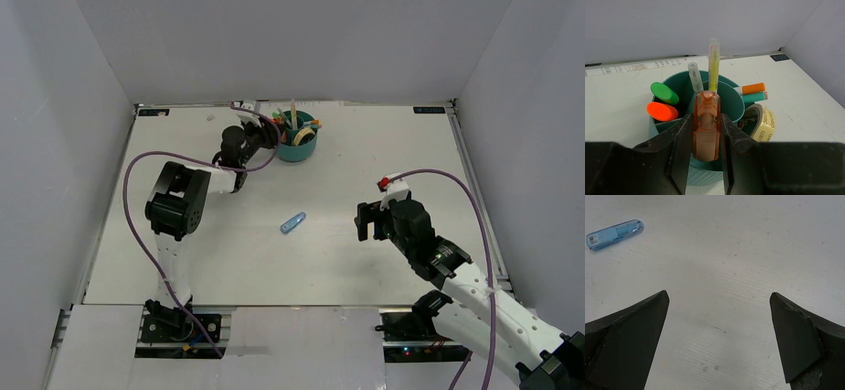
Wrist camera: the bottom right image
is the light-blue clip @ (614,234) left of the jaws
Yep
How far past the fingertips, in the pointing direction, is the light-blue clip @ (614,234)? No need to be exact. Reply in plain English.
In the gripper's forward direction, the gap from the tips to the light-blue clip @ (614,234) measures 14 centimeters.
